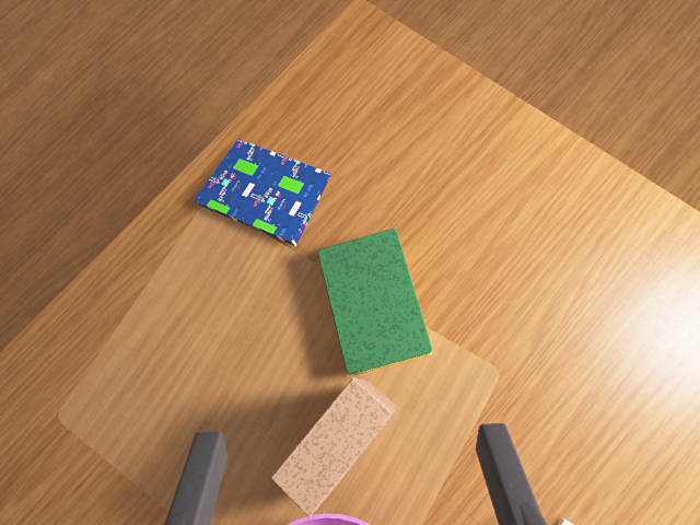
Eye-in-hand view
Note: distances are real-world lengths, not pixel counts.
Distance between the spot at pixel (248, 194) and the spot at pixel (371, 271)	15.6 cm
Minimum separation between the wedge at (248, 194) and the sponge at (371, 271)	3.2 cm
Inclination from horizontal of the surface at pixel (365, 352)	0 deg
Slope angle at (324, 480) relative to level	0 deg
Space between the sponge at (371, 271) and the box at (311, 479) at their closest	0.8 cm
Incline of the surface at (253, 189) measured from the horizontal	10 deg
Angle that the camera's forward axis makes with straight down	18 deg
